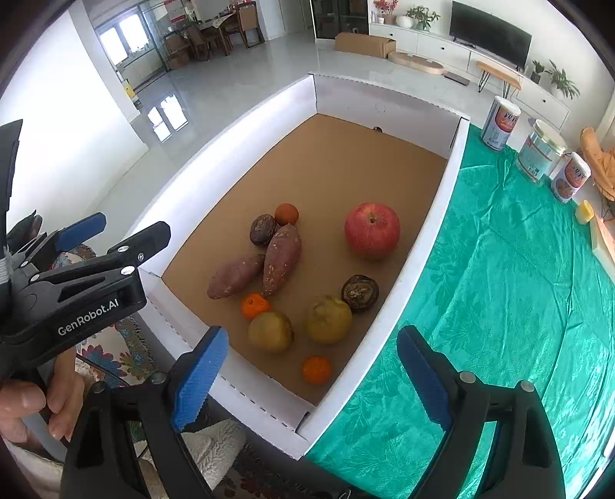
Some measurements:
<question>Check: the red apple at column 371, row 230 nearer than 0.5 meters to camera? Yes or no?</question>
<answer>yes</answer>
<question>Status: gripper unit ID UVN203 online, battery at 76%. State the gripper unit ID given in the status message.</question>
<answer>The gripper unit ID is UVN203.</answer>
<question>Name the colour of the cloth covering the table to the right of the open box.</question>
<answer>The cloth is green.</answer>
<question>How far does point column 246, row 352 lie from the point of view of this shot? Answer in a sentence.</question>
<answer>That's 0.26 meters.</answer>
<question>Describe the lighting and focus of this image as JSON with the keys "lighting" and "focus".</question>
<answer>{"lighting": "bright", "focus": "sharp"}</answer>
<question>Given point column 414, row 370 and the white box at column 430, row 214, return the one farther from the camera. Answer in a sentence.</question>
<answer>The farther one is the white box at column 430, row 214.</answer>
<question>How far is the green cloth at column 499, row 288 from where the picture was taken? Answer in a sentence.</question>
<answer>The green cloth at column 499, row 288 sits about 0.25 meters away.</answer>
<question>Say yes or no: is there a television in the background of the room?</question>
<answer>Yes, there is a television in the background.</answer>
